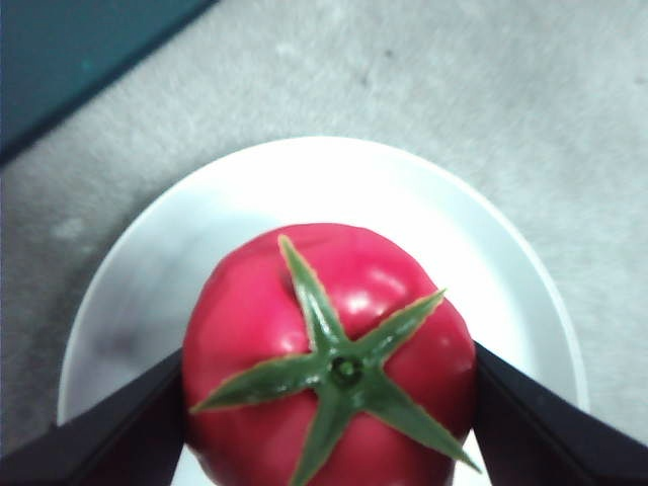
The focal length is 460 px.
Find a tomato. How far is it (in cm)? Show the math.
Location: (250, 318)
Edge pixels: (183, 354), (474, 354)
Span in the image = 474 - 183 = 291 px
Actual span ~ 6.9 cm
Distance = focal length * actual span / span in the image = 460 * 6.9 / 291 = 10.9 cm
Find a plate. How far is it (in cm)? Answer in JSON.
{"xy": [375, 186], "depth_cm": 20.5}
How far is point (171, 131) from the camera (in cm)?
19.7
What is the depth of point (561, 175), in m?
0.245
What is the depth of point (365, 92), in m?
0.230
